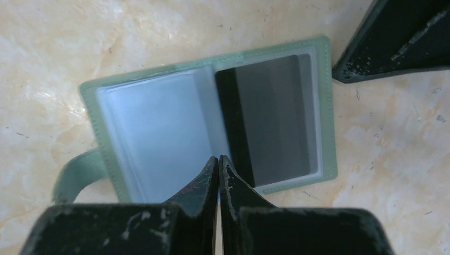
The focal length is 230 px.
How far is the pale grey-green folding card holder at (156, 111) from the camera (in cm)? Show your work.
Actual size ≈ 17.7 cm
Edges: (81, 154), (332, 107)
Apparent size = √((332 - 81)² + (154 - 107)²) = 255 px
Depth = focal length · actual size / apparent size = 230 · 17.7 / 255 = 16.0 cm
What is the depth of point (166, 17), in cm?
13.6
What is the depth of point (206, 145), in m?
0.159
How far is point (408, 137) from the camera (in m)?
0.185
